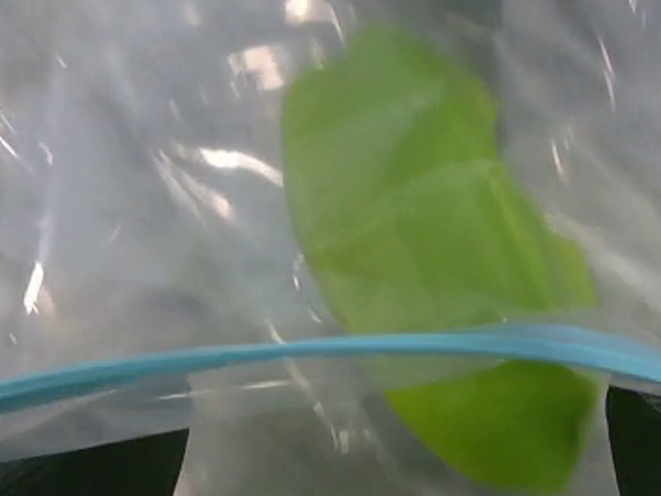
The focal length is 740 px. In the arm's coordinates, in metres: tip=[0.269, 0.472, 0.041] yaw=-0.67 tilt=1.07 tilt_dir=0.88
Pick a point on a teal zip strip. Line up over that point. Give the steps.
Teal zip strip: at (276, 356)
Spot straight below the gripper: (396, 394)
Error right in the image ≈ -0.029 m
Error up in the image ≈ 0.009 m
Image right, in the arm's axes = (cos(yaw), sin(yaw)) = (cos(-0.67), sin(-0.67)) = (0.784, -0.621)
Image up, in the arm's axes = (-sin(yaw), cos(yaw)) = (0.621, 0.784)
Move = error right × image right + error up × image up = -0.029 × (0.784, -0.621) + 0.009 × (0.621, 0.784) = (-0.017, 0.025) m
New position = tip + move = (0.269, 0.472) + (-0.017, 0.025) = (0.252, 0.497) m
Distance to move = √((-0.017)² + 0.025²) = 0.030 m
Lined up before the move (within 0.02 m)? 0.030 ≥ 0.02, so no
